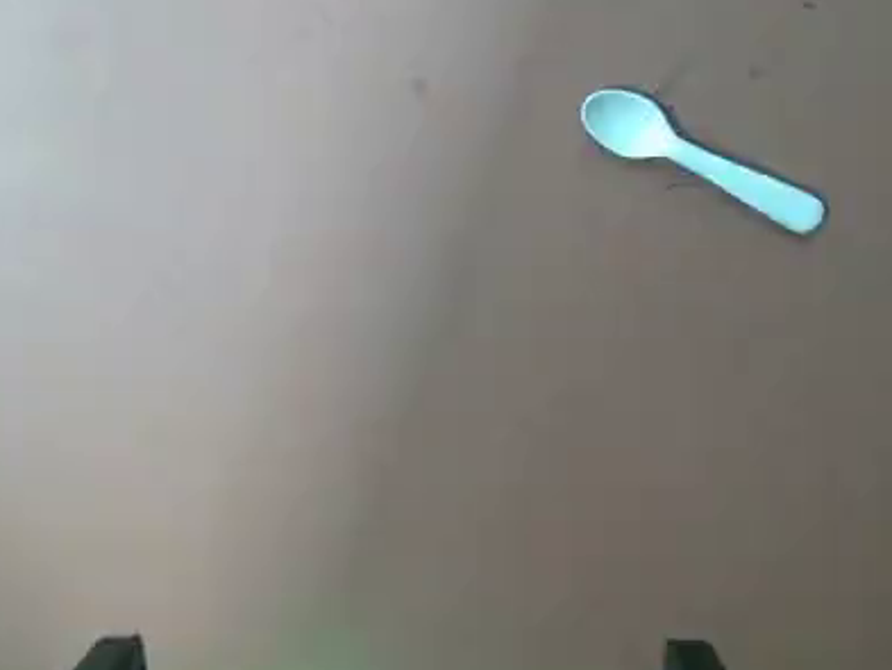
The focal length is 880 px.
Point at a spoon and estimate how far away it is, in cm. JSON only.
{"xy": [707, 160], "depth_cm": 49.6}
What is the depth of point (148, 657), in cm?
64.3
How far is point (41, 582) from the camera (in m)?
0.617
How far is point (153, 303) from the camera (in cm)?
53.1
